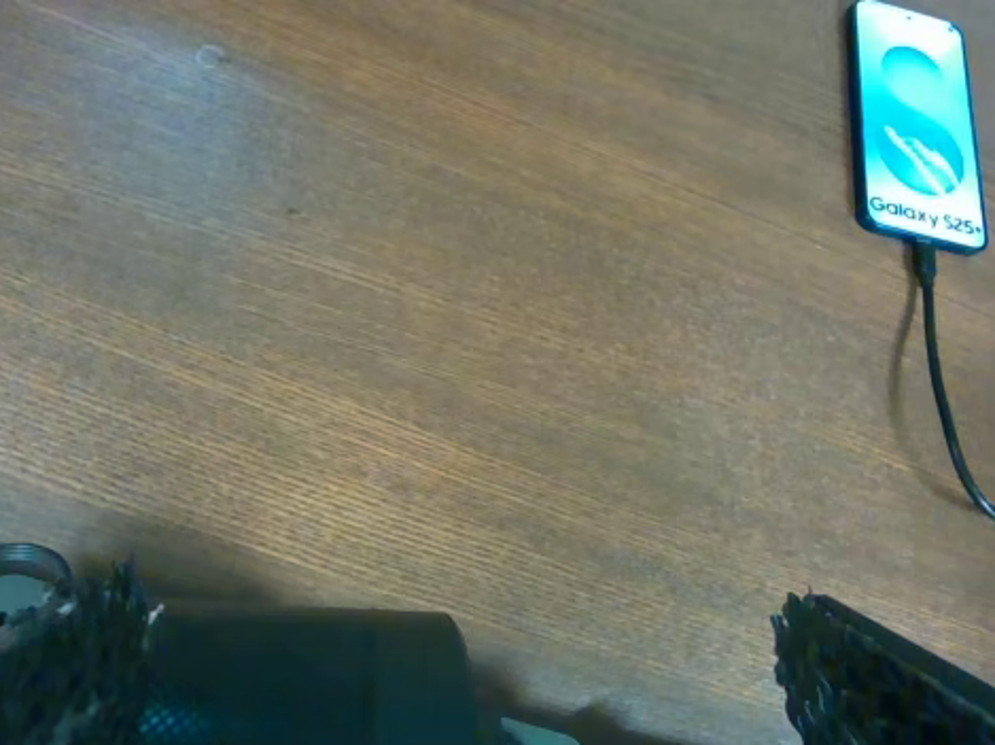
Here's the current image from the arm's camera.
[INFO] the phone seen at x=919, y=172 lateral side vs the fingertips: Right
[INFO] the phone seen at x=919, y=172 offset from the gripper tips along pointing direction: 0.32 meters
